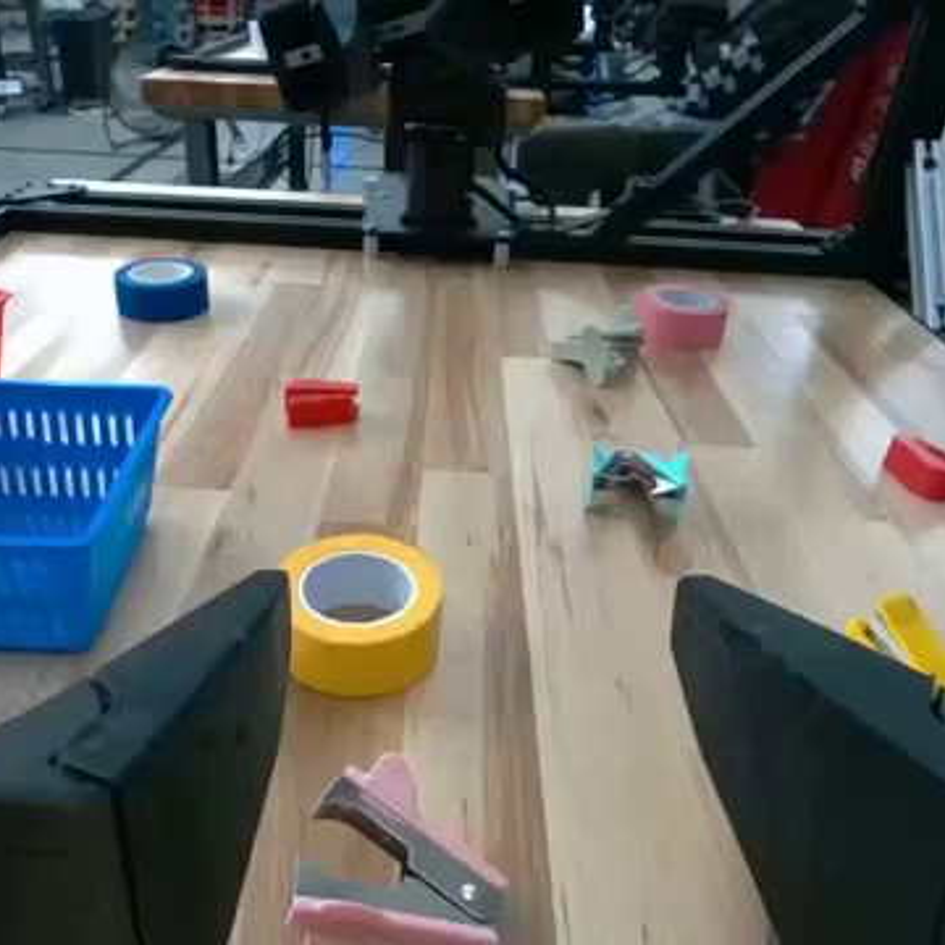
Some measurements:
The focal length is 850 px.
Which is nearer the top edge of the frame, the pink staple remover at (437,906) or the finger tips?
The finger tips.
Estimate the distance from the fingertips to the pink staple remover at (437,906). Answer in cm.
14.3 cm.
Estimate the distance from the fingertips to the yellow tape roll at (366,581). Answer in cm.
21.3 cm.
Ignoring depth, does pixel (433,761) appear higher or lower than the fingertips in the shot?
Lower.
